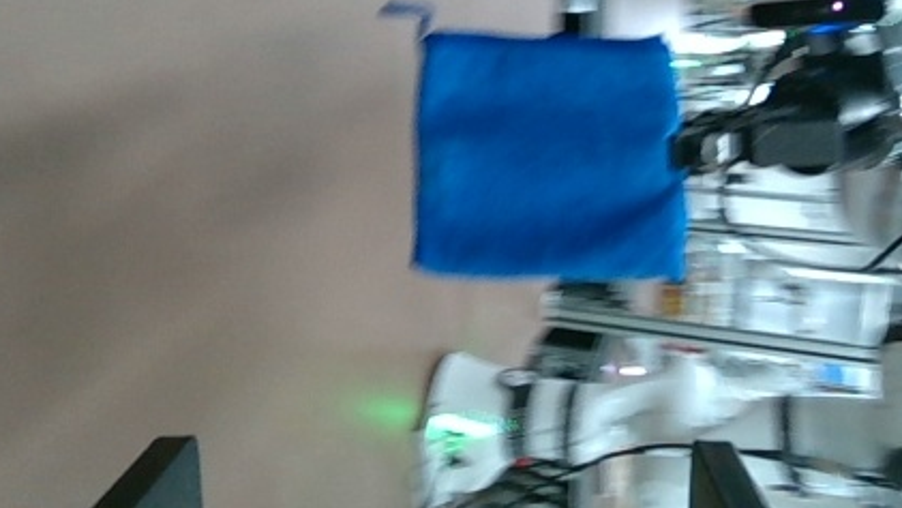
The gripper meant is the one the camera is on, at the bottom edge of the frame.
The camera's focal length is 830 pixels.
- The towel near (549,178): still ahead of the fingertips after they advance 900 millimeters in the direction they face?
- No.
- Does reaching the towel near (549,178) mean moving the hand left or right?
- Right.
